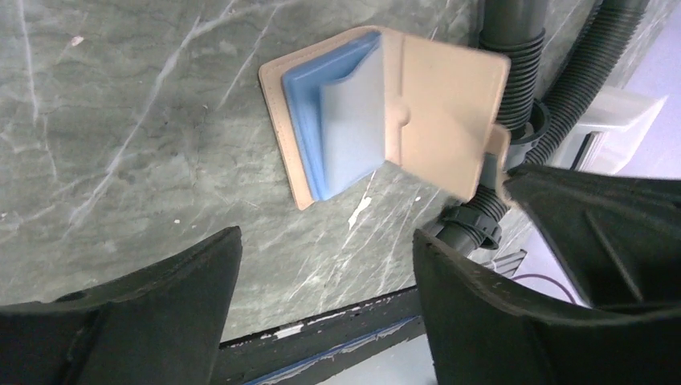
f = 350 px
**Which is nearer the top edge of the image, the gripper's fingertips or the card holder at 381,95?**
The card holder at 381,95

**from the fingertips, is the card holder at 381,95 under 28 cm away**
Yes

